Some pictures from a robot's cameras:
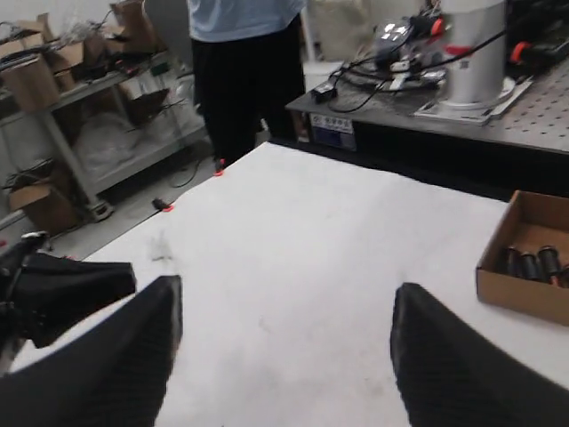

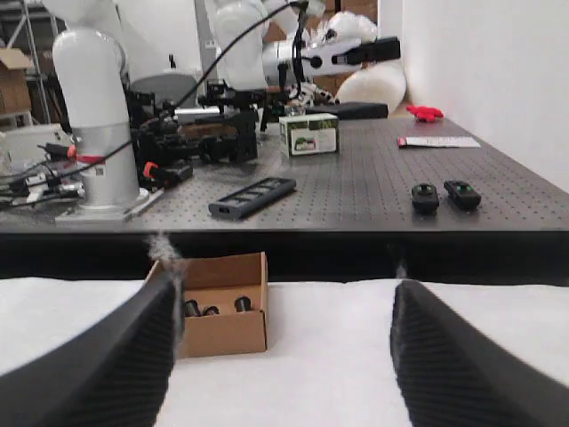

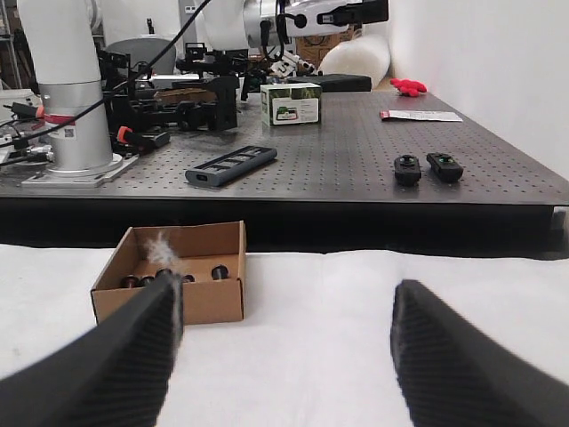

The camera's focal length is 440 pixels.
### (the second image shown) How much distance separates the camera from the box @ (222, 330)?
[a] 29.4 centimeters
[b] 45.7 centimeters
[b]

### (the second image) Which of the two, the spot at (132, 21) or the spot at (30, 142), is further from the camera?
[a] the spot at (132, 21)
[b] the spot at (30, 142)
[a]

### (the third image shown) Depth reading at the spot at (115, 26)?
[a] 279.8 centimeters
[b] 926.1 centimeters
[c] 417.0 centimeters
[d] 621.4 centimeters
[d]

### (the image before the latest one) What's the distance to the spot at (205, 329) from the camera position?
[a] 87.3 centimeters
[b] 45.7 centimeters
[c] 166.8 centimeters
[b]

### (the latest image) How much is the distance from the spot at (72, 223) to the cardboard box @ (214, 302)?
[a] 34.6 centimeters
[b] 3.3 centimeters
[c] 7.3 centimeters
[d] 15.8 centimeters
[a]

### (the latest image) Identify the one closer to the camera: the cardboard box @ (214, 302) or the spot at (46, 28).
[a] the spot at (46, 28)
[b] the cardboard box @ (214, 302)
[b]

